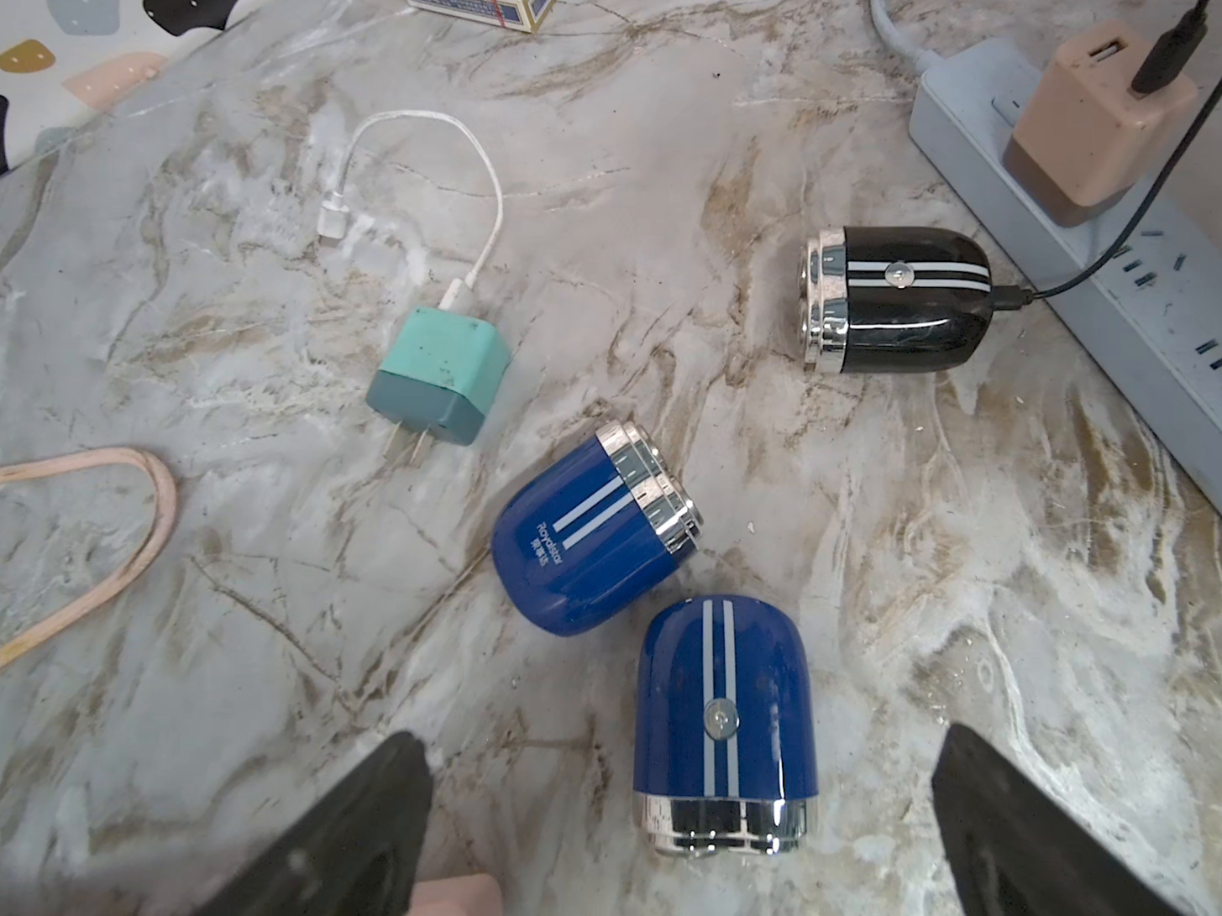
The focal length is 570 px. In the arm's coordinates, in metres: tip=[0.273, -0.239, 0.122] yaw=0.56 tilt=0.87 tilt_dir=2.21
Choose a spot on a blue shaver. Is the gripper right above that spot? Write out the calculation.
Blue shaver: at (723, 679)
Spot straight below the gripper: (705, 727)
Error right in the image ≈ 0.006 m
Error up in the image ≈ 0.012 m
Image right, in the arm's axes = (cos(yaw), sin(yaw)) = (cos(0.56), sin(0.56)) = (0.847, 0.531)
Image up, in the arm's axes = (-sin(yaw), cos(yaw)) = (-0.531, 0.847)
Move = error right × image right + error up × image up = 0.006 × (0.847, 0.531) + 0.012 × (-0.531, 0.847) = (-0.001, 0.013) m
Target = tip + move = (0.273, -0.239) + (-0.001, 0.013) = (0.272, -0.226) m
Length of the move = √((-0.001)² + 0.013²) = 0.013 m
Lined up (within 0.02 m)? 0.013 < 0.02, so yes
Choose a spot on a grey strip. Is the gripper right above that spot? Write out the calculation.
Grey strip: at (1177, 331)
Spot straight below the gripper: (705, 727)
Error right in the image ≈ 0.167 m
Error up in the image ≈ 0.117 m
Image right, in the arm's axes = (cos(yaw), sin(yaw)) = (cos(0.56), sin(0.56)) = (0.847, 0.531)
Image up, in the arm's axes = (-sin(yaw), cos(yaw)) = (-0.531, 0.847)
Move = error right × image right + error up × image up = 0.167 × (0.847, 0.531) + 0.117 × (-0.531, 0.847) = (0.079, 0.188) m
Target = tip + move = (0.273, -0.239) + (0.079, 0.188) = (0.352, -0.051) m
Length of the move = √(0.079² + 0.188²) = 0.204 m
Lined up (within 0.02 m)? 0.204 ≥ 0.02, so no
